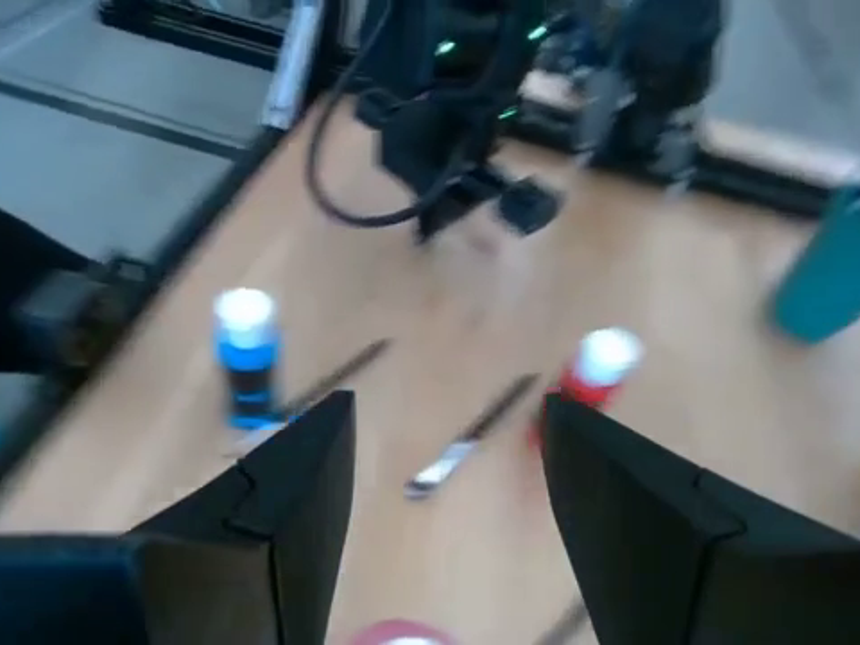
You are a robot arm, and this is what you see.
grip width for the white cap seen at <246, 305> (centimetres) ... 3.1
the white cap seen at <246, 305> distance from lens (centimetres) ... 30.9
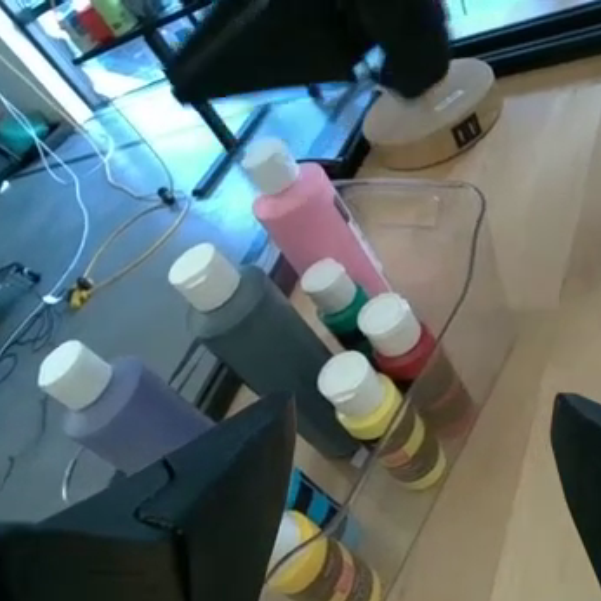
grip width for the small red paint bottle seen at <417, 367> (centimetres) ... 2.9
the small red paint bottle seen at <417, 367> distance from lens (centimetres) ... 29.5
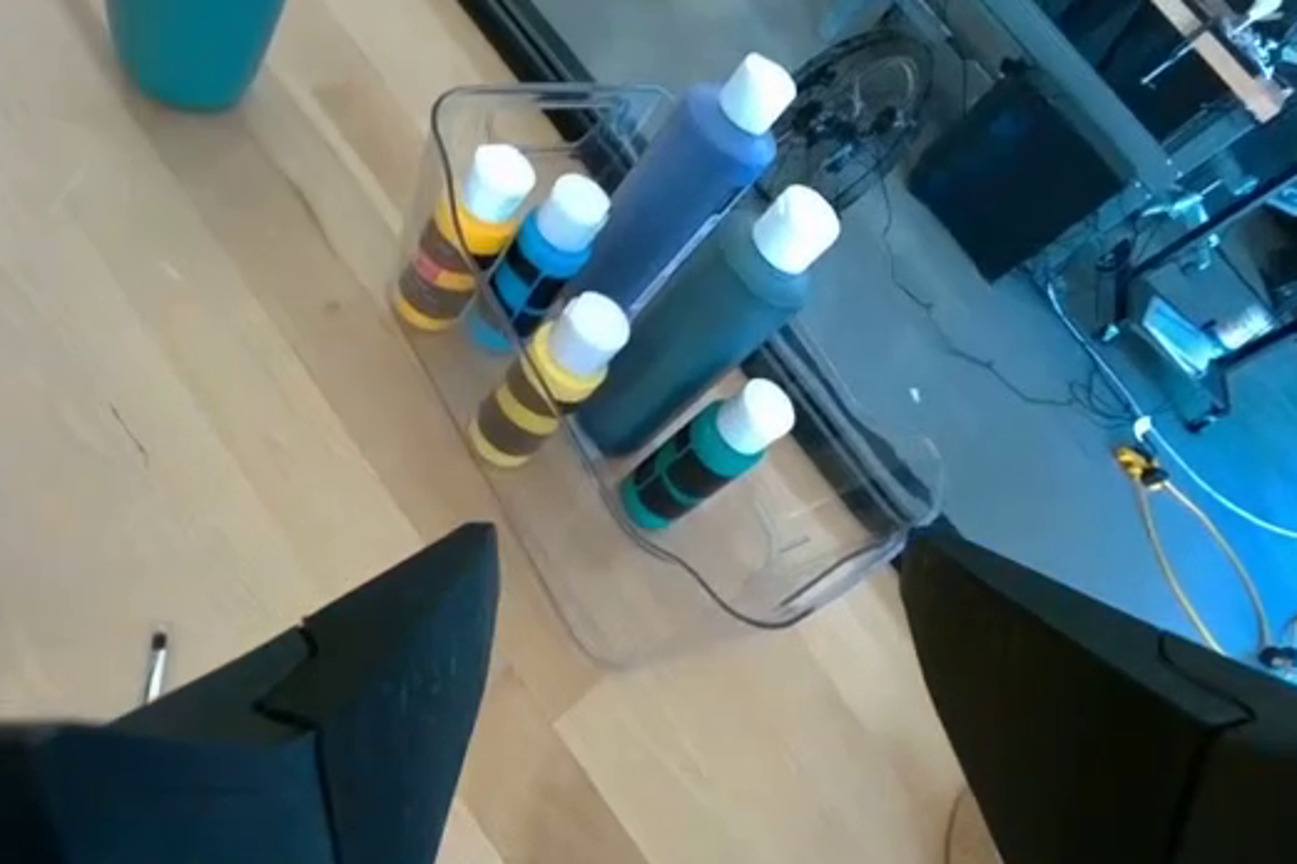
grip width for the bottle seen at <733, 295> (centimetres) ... 4.4
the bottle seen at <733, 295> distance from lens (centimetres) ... 32.5
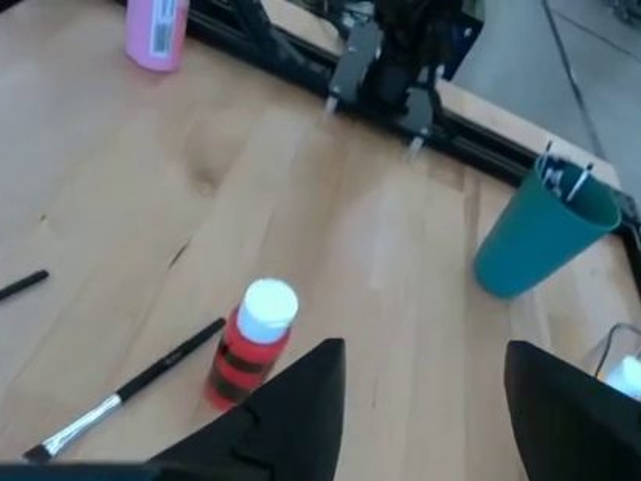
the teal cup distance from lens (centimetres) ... 41.1
